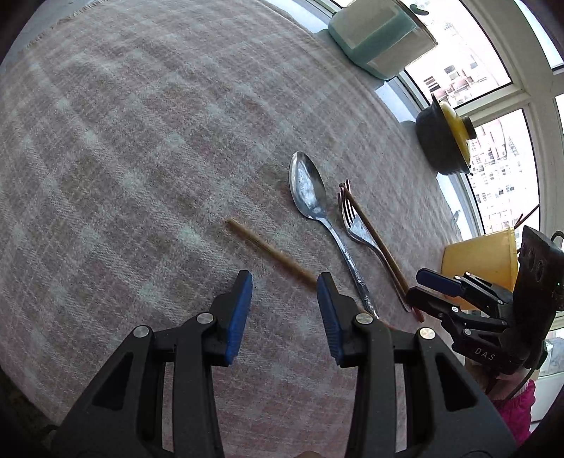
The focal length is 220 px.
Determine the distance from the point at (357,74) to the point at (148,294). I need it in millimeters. Roughly 371 millimetres
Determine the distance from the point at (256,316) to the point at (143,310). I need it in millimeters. Roughly 68 millimetres
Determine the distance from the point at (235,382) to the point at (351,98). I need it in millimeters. Roughly 311 millimetres
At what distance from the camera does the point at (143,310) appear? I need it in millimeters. Roughly 92 millimetres
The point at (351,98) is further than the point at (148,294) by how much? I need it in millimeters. Roughly 140 millimetres
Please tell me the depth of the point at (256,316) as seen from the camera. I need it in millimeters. Roughly 125 millimetres
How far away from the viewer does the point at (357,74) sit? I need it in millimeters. Roughly 269 millimetres
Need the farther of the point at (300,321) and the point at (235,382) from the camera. The point at (300,321)
